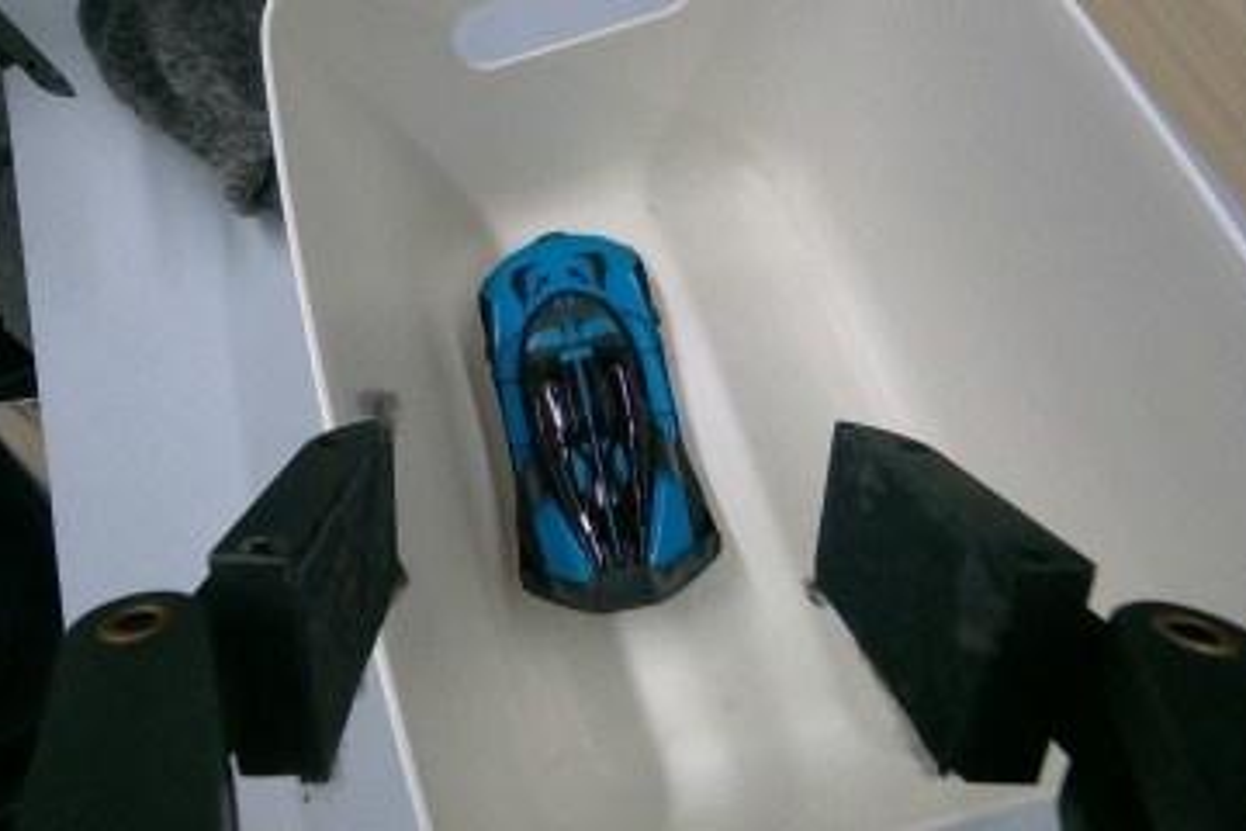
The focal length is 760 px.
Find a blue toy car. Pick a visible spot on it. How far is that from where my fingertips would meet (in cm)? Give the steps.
Where the fingertips would meet: pixel (594, 459), depth: about 11.2 cm
Blue toy car: pixel (597, 424), depth: about 26.6 cm
Forward = object depth - fingertip depth = 26.6 - 11.2 = 15.4 cm
Right of the fingertips: about 1.3 cm
Down from the fingertips: about -0.3 cm
Total distance = sqrt(forward^2 + right^2 + down^2) = sqrt(15.4^2 + 1.3^2 + (-0.3)^2) = 15.5 cm
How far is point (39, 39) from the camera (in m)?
0.408
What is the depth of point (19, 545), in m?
0.391
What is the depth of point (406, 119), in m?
0.267
